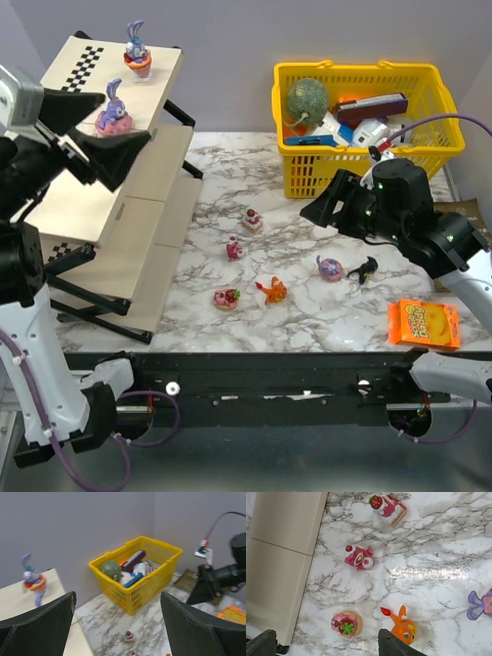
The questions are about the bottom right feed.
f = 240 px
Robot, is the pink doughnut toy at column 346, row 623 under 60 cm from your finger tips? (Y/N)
Y
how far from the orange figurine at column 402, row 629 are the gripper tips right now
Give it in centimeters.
26 cm
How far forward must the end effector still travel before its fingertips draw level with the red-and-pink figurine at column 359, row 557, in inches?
11 in
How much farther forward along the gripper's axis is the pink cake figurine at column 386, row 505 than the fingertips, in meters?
0.30 m
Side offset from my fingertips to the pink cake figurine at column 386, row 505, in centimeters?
Right by 9 cm
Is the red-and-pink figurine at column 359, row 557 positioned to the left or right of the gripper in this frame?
Right
